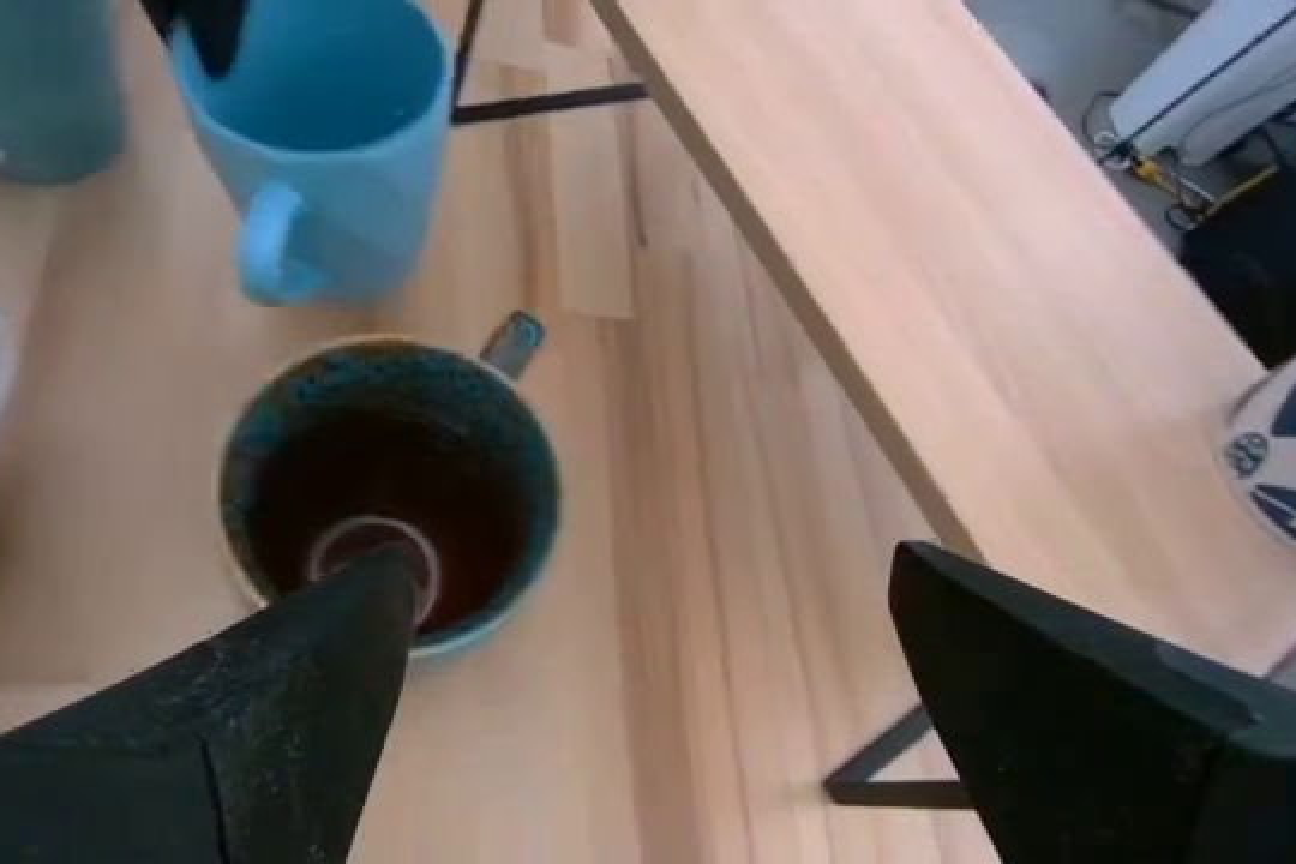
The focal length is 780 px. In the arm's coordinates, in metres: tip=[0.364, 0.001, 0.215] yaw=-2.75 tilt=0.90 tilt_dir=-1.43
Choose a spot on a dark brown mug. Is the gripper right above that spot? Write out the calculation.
Dark brown mug: pixel (392, 490)
Spot straight below the gripper: (443, 751)
Error right in the picture ~ -0.032 m
Error up in the picture ~ 0.091 m
Picture right, in the arm's axes = (cos(yaw), sin(yaw)) = (cos(-2.75), sin(-2.75)) = (-0.924, -0.382)
Picture up, in the arm's axes = (-sin(yaw), cos(yaw)) = (0.382, -0.924)
Move = error right * picture right + error up * picture up = -0.032 * (-0.924, -0.382) + 0.091 * (0.382, -0.924) = (0.064, -0.072) m
Goal = tip + move = (0.364, 0.001) + (0.064, -0.072) = (0.428, -0.071) m
Length of the move = sqrt(0.064**2 + (-0.072)**2) = 0.096 m
Lined up (within 0.02 m)? 0.096 >= 0.02, so no
